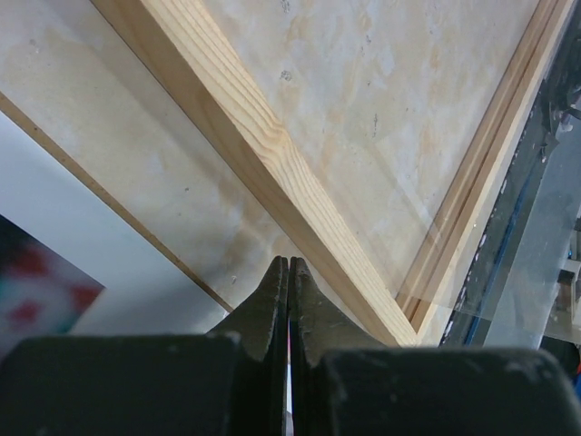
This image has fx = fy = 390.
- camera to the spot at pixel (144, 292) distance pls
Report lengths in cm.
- 11.8 cm
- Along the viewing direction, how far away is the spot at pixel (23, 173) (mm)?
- 89 mm
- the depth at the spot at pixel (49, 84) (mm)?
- 93 mm
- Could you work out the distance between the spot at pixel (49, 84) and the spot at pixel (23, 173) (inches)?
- 0.9 in
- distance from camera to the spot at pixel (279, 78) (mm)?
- 148 mm
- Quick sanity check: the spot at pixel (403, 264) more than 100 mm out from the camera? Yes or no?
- yes
